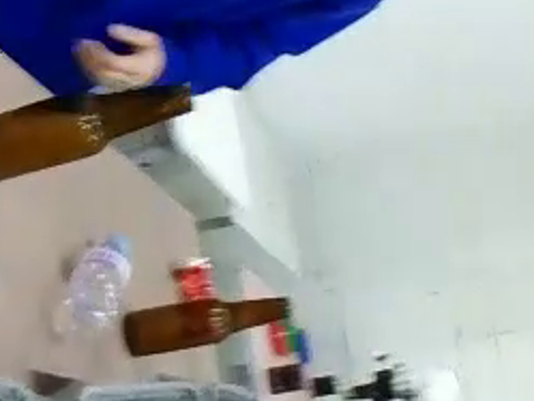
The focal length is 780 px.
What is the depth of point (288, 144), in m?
3.292
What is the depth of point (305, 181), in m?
3.447
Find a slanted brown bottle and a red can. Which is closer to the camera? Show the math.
Slanted brown bottle: pixel (67, 129), depth ≈ 57.2 cm
Red can: pixel (196, 275), depth ≈ 111.2 cm
Comparison: 57.2 < 111.2
Closer: slanted brown bottle
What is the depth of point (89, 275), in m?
0.779
